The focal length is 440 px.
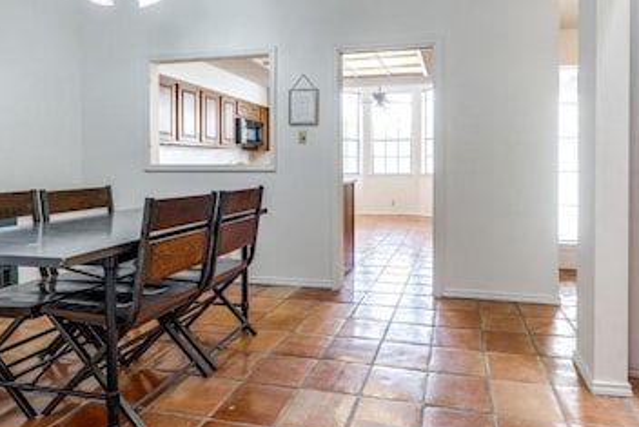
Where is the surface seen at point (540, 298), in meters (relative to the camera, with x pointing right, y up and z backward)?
(1.64, -0.61, -3.14)

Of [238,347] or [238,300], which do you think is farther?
[238,300]

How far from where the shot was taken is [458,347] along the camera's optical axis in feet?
8.02

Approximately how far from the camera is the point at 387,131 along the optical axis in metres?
8.13

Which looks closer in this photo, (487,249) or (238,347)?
(238,347)

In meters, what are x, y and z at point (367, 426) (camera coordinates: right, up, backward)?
(0.20, -0.81, -1.78)

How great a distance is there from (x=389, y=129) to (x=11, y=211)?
6649 mm

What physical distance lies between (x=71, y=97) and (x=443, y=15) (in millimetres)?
3354

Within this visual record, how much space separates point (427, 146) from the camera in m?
7.87

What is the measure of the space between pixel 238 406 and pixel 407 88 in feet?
22.5

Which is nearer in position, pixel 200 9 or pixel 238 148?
pixel 200 9

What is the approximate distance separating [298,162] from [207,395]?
201cm

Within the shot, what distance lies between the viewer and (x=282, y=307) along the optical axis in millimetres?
3225

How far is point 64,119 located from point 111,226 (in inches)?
95.9

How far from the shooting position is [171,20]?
12.6ft

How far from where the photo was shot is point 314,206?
3.65 meters

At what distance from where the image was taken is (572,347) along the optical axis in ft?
7.80

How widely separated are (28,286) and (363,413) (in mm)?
1665

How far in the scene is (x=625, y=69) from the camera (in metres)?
1.71

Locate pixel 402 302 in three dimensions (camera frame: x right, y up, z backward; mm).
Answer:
(634, -633, -3251)

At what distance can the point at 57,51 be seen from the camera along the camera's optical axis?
3.96 metres

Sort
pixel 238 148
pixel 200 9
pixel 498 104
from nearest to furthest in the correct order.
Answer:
pixel 498 104 → pixel 200 9 → pixel 238 148

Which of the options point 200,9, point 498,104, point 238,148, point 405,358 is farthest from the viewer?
point 238,148
